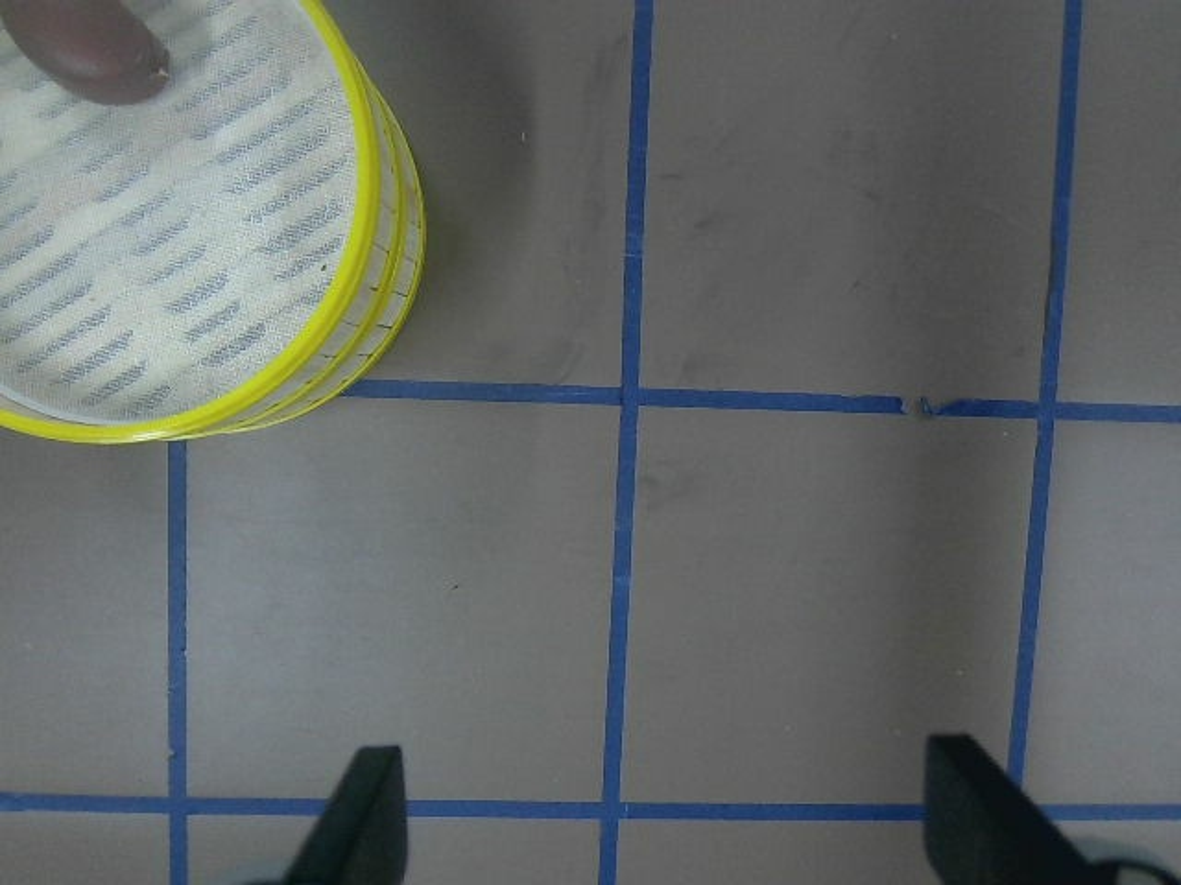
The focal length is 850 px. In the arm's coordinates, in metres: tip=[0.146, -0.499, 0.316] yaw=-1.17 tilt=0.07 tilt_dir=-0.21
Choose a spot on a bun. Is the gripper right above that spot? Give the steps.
Bun: at (83, 45)
Where the gripper would land: (596, 527)
Error right in the picture ≈ -0.199 m
Error up in the picture ≈ 0.212 m
Picture right, in the arm's axes = (cos(yaw), sin(yaw)) = (cos(-1.17), sin(-1.17)) = (0.390, -0.921)
Picture up, in the arm's axes = (-sin(yaw), cos(yaw)) = (0.921, 0.390)
Move = error right * picture right + error up * picture up = -0.199 * (0.390, -0.921) + 0.212 * (0.921, 0.390) = (0.118, 0.266) m
Goal = tip + move = (0.146, -0.499) + (0.118, 0.266) = (0.264, -0.233) m
Distance to move = sqrt(0.118^2 + 0.266^2) = 0.291 m
Lined up (within 0.02 m)? 0.291 >= 0.02, so no
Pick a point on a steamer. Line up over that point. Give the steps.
Steamer: at (379, 242)
Where the gripper would land: (596, 527)
Error right in the picture ≈ -0.092 m
Error up in the picture ≈ 0.138 m
Picture right, in the arm's axes = (cos(yaw), sin(yaw)) = (cos(-1.17), sin(-1.17)) = (0.390, -0.921)
Picture up, in the arm's axes = (-sin(yaw), cos(yaw)) = (0.921, 0.390)
Move = error right * picture right + error up * picture up = -0.092 * (0.390, -0.921) + 0.138 * (0.921, 0.390) = (0.091, 0.139) m
Goal = tip + move = (0.146, -0.499) + (0.091, 0.139) = (0.237, -0.360) m
Distance to move = sqrt(0.091^2 + 0.139^2) = 0.166 m
Lined up before moving (within 0.02 m)? 0.166 >= 0.02, so no
